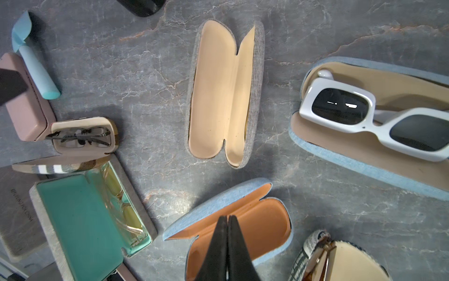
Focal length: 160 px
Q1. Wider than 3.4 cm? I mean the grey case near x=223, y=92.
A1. Yes.

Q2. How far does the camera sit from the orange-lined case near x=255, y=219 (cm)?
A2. Around 20.8 cm.

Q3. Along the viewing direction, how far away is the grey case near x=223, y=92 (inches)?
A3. Somewhere near 8.5 in.

